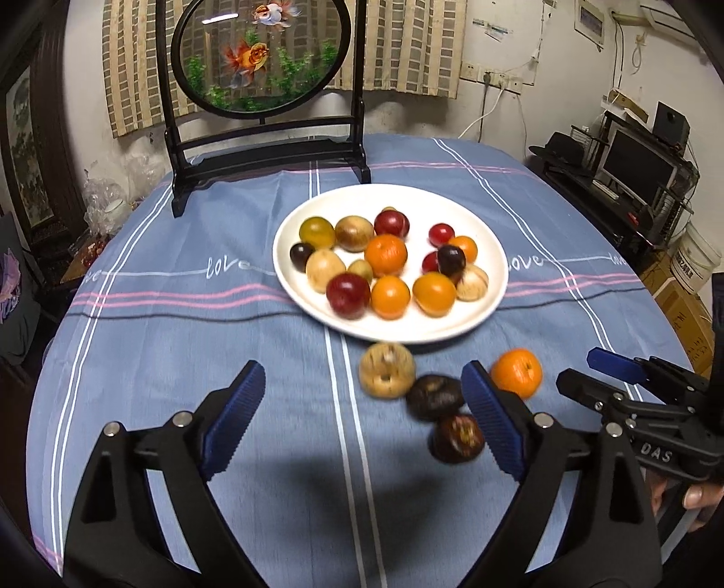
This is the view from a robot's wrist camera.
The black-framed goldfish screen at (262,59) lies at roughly 32 cm from the camera.
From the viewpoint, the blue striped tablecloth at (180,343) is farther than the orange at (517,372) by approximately 4 cm.
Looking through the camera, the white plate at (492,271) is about 28 cm away.
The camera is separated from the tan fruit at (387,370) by 19 cm.
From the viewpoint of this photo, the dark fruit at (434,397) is 18 cm away.
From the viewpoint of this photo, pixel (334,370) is 22 cm away.
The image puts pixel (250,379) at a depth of 10 cm.
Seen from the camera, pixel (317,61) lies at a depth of 35 cm.
